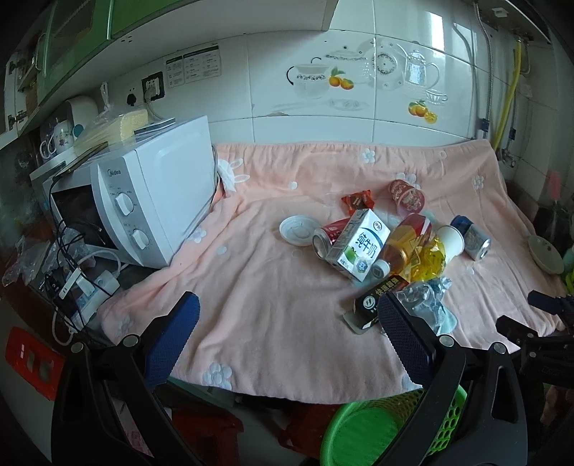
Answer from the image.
1. Determine whether the white microwave at (151, 212) is positioned at a distance of less than 72 cm from the camera.
yes
2. In this picture, how far from the camera is the desk at (273, 287), in centimetres?
approx. 36.0 cm
3. What is the direct line distance between pixel (253, 383) and the desk at (273, 287), in centimetres?
approx. 16.6 cm
4. whats closer to the camera pixel (291, 152) or pixel (253, 383)
pixel (253, 383)
5. Distance of pixel (373, 355) from the lens, in centimetres?
approx. 25.1 cm
6. Work out how far pixel (367, 53) is from the camera's viewpoint. (Unit: centimetres)
approx. 39.6 cm
7. Please determine whether pixel (262, 170) is closer to the camera than pixel (138, 320).
no
